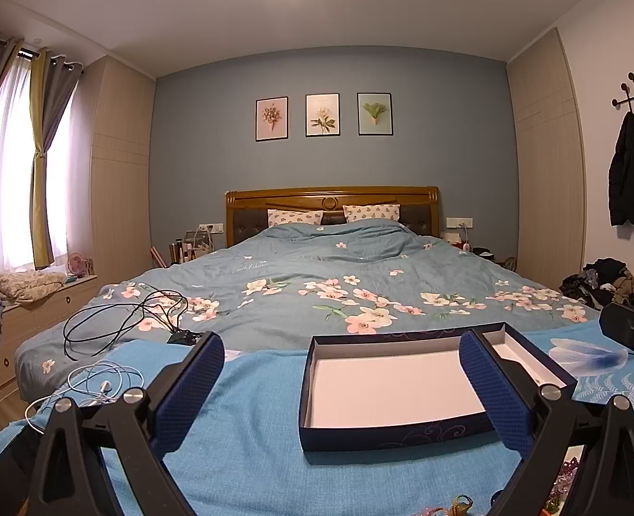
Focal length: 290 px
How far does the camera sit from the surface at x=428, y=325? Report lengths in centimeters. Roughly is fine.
About 63 centimeters from the camera.
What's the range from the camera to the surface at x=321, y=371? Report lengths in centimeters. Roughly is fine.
Depth: 36 centimeters.
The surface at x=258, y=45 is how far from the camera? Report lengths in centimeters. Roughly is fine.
Maybe 211 centimeters.
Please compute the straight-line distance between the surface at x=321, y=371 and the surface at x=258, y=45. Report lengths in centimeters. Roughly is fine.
About 276 centimeters apart.
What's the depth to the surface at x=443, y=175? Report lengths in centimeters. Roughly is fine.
Somewhere near 228 centimeters.
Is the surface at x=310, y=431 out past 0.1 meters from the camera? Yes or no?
Yes
